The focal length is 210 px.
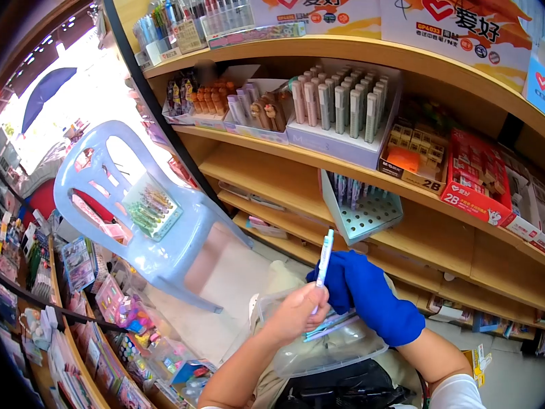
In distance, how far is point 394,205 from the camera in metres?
0.431

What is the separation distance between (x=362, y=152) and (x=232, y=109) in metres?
0.275

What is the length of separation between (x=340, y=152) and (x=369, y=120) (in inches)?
3.06

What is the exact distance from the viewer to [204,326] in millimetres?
863

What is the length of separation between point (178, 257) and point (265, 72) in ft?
2.112

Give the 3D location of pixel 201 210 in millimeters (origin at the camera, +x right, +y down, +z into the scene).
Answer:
(-243, 22, 692)

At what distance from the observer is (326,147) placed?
31.7cm

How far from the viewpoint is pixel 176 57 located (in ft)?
1.144

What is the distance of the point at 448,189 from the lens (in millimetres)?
214

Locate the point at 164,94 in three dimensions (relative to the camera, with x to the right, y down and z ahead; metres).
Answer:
(-0.361, -0.354, 0.547)

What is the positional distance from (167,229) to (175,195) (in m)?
0.150

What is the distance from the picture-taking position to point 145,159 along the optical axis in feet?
2.383

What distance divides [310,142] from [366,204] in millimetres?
217

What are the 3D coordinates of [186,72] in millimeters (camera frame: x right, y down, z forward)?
(-253, -371, 477)

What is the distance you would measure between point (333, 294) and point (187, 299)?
636 millimetres

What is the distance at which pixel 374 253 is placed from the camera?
1.927 ft

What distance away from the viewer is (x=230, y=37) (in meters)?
0.227

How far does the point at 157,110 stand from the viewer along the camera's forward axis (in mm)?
552
